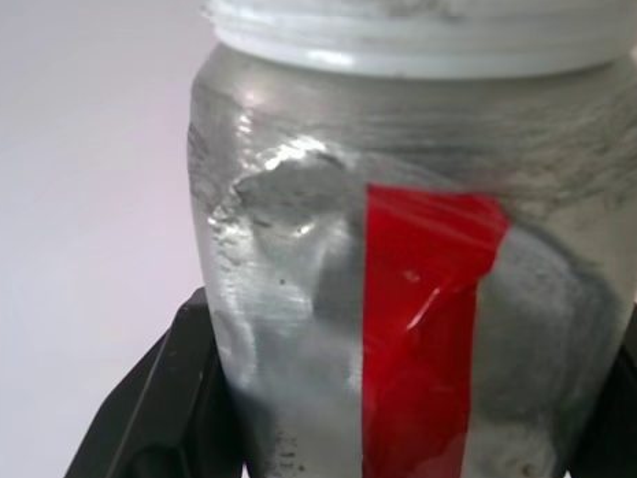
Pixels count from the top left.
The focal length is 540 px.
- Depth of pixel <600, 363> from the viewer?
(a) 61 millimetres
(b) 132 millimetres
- a
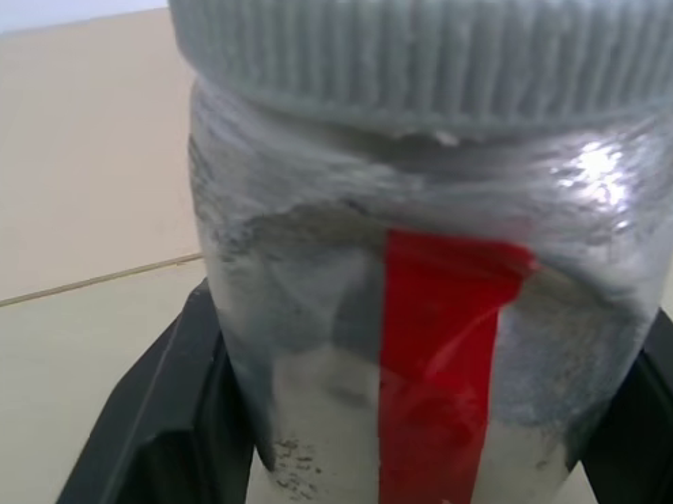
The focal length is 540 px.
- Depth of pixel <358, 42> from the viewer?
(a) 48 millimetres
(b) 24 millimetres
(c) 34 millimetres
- a
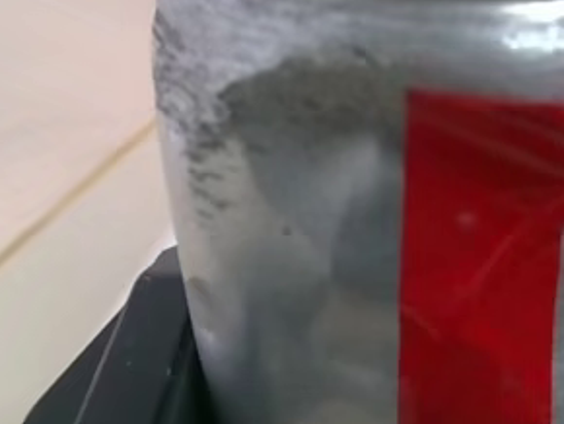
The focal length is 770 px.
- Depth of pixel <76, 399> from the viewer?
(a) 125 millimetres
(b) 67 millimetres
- b
